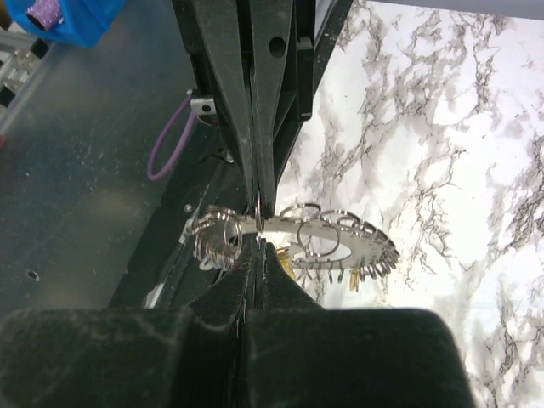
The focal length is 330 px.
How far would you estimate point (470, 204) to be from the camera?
408 mm

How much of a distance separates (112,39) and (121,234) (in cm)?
39.9

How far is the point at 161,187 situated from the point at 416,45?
44.4cm

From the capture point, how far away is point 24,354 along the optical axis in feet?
0.104

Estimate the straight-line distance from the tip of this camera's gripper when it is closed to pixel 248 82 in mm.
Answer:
81

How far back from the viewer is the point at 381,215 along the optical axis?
42.2 centimetres

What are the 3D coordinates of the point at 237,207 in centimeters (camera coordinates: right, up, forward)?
(-5.0, -0.3, 45.9)

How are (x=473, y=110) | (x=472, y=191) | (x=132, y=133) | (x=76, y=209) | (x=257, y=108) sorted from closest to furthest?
(x=257, y=108), (x=472, y=191), (x=473, y=110), (x=76, y=209), (x=132, y=133)

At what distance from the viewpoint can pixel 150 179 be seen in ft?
1.629

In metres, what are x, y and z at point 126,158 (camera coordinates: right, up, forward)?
(-0.231, 0.074, 0.519)

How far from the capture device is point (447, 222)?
1.330ft

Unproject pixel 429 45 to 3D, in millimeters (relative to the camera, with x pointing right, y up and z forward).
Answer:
(237, 245, 505)

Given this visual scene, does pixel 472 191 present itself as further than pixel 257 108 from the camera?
Yes

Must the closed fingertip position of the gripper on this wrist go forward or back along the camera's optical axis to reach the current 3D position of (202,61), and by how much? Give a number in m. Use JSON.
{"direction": "forward", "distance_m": 0.044}

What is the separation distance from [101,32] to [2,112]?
0.233 m

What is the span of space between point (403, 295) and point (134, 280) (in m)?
0.341

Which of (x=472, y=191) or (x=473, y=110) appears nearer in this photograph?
(x=472, y=191)

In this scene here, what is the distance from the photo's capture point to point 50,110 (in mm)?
587

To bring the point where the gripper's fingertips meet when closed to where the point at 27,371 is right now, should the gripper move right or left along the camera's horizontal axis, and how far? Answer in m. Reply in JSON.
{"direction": "left", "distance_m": 0.017}

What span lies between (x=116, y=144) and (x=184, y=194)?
0.523 feet

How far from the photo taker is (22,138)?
573mm

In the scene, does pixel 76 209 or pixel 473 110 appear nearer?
pixel 473 110

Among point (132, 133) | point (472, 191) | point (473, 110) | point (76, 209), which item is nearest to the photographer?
point (472, 191)

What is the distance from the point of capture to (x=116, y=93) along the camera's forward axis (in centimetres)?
57.3

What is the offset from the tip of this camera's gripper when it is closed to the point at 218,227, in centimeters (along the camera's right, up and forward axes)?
(-2.6, 0.7, 4.4)

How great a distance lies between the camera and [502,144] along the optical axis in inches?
16.88

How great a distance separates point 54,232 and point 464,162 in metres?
0.584
